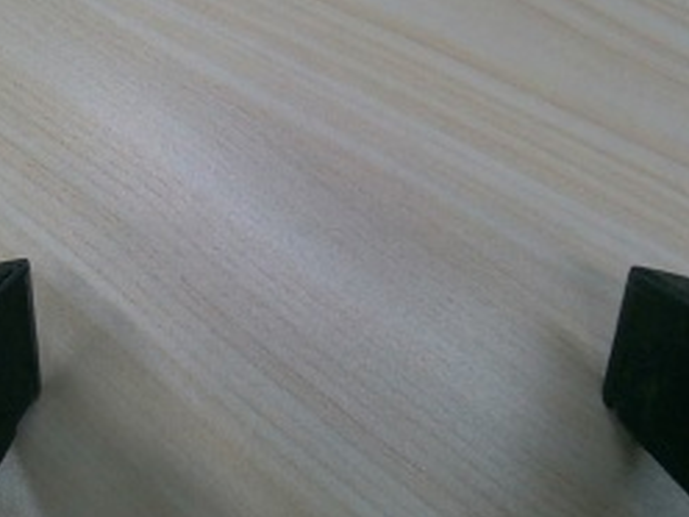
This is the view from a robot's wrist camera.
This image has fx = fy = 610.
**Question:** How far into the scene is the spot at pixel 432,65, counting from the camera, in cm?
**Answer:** about 13.2 centimetres

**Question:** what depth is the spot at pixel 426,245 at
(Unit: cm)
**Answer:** about 11.3 centimetres

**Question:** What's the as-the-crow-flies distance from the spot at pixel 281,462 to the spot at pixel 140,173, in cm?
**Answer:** about 5.9 centimetres

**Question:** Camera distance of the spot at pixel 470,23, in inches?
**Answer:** about 5.5 inches

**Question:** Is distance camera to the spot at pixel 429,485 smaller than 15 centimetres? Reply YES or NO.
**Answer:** YES

